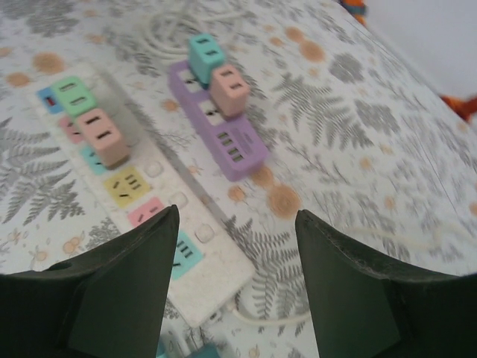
The span of the teal block-shaped plastic plug near (73, 95) from edge to edge is 1 inch.
The z-distance from the camera to the white power strip near (211, 270) is 11 inches.
The actual distance between the white power strip near (211, 270) and the teal block-shaped plastic plug near (73, 95) is close to 8 inches.
The distance from the camera to the teal block-shaped plastic plug near (73, 95) is 10 inches.
